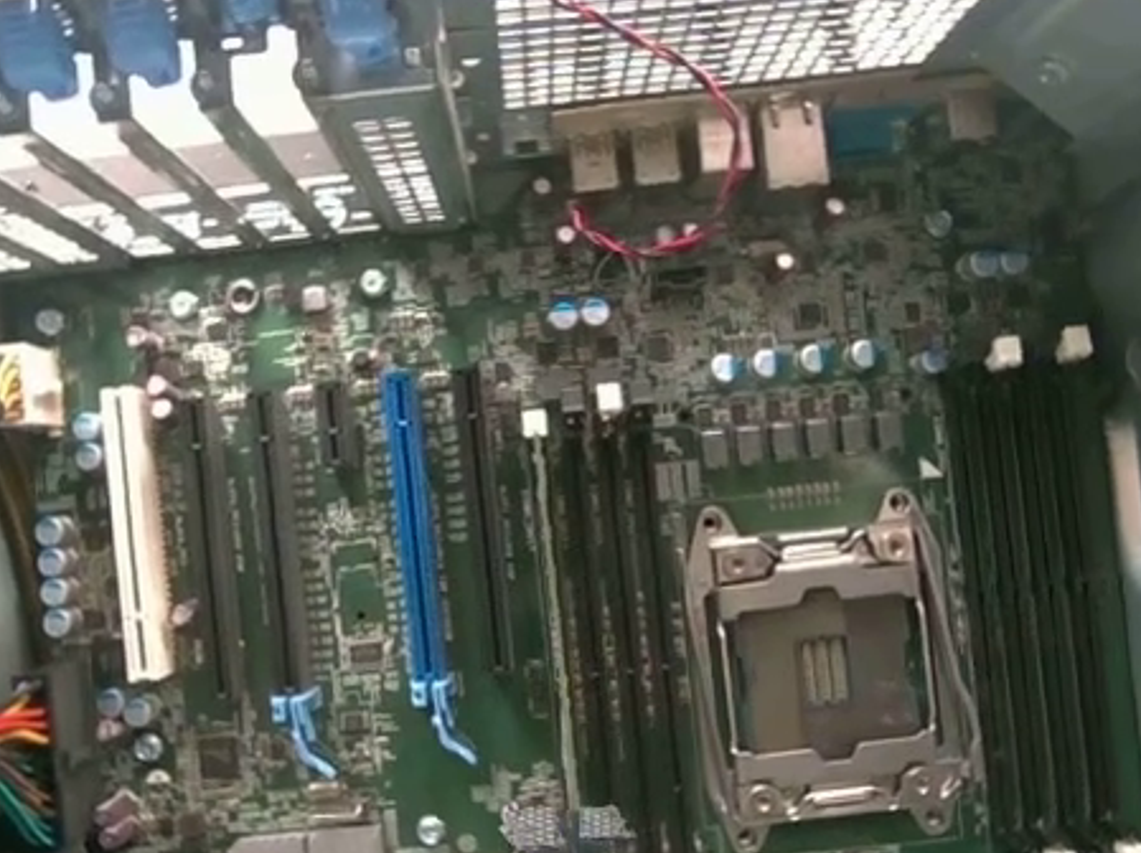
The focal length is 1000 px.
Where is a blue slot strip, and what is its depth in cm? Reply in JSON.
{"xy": [430, 681], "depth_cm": 29.2}
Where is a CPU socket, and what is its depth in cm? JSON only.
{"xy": [832, 696], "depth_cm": 29.7}
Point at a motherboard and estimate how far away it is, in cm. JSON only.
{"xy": [453, 542], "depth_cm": 30.4}
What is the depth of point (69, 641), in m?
0.305
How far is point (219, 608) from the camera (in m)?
0.297
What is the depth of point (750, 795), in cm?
29.4
